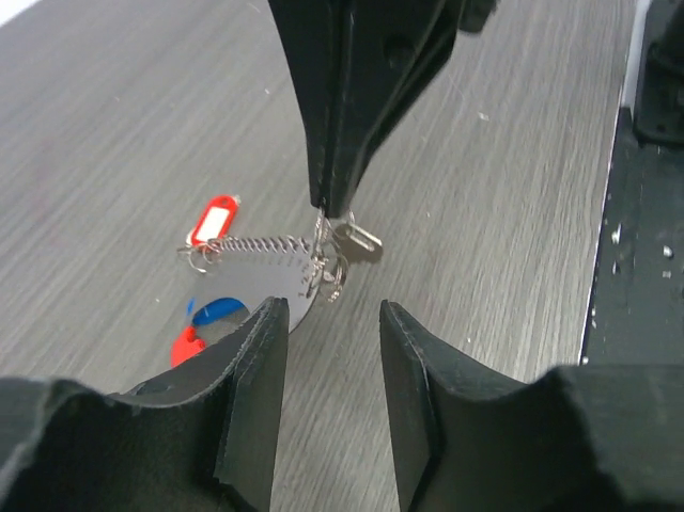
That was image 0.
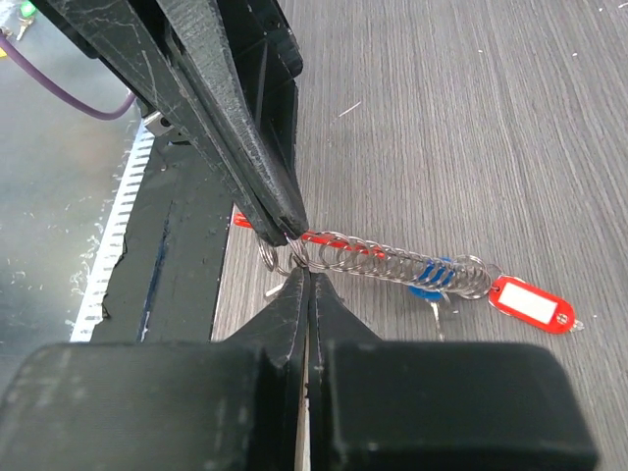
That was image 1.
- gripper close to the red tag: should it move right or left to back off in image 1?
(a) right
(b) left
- b
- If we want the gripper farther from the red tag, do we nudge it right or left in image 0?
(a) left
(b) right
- b
